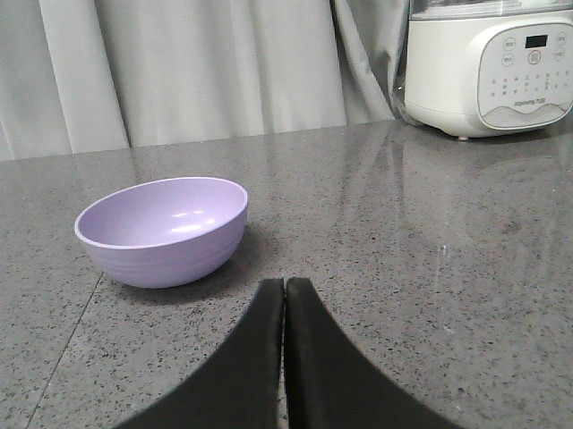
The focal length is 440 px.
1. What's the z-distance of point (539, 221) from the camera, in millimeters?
Looks like 409 mm.
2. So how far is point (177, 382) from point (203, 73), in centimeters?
58.4 cm or so.
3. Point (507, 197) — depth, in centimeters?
Around 46.5 cm.
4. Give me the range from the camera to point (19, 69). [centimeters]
It's about 70.6 cm away.
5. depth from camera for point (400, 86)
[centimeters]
78.7 cm or so.
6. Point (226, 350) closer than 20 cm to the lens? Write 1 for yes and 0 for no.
1
